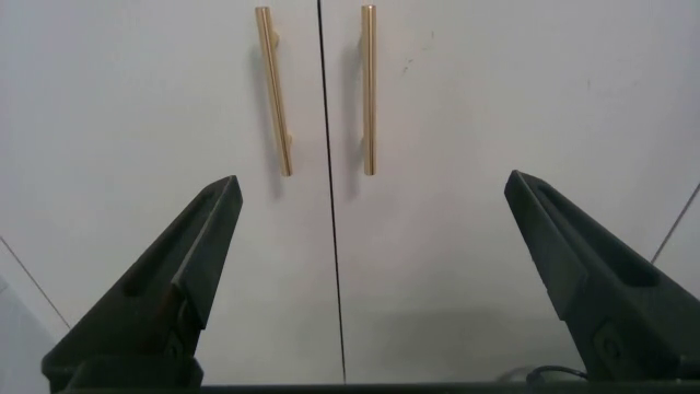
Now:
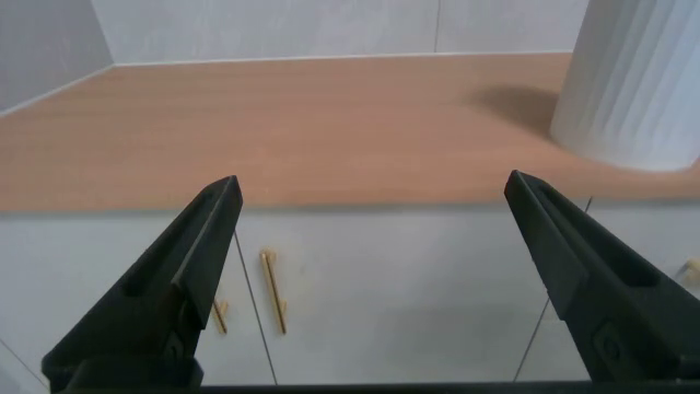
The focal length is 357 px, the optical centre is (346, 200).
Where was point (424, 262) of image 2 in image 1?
[591, 38]
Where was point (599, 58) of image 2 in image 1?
out of view
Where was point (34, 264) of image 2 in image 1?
[30, 29]
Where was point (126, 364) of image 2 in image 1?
on the gripper
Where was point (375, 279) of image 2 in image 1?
[516, 73]
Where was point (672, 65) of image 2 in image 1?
out of view
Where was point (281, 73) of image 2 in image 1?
out of view
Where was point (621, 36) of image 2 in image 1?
out of view
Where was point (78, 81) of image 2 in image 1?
out of view
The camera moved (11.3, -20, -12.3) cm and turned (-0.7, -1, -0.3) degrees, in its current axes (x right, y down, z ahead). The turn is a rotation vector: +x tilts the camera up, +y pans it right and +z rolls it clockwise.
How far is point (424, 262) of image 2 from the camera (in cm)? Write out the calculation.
Match in image 1: (591, 38)
Lens distortion: small
Without the rotation = (591, 38) rotated by (0.7, 1, 0.3) degrees = (603, 32)
Shift in y = 32 − 262 = -230 px
Pixels from centre = 32 − 200 = -168 px
Depth = (focal length × move down − pixels from centre × move ahead) / shift = (357 × (-20) − (-168) × (-12.3)) / (-230) = (-7140 − 2066.4) / (-230) = -9206.4 / (-230) = 40.0 cm
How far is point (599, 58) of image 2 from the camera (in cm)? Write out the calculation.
Match in image 1: out of view, so can't triangulate
Estimated depth ≈ 33.9 cm
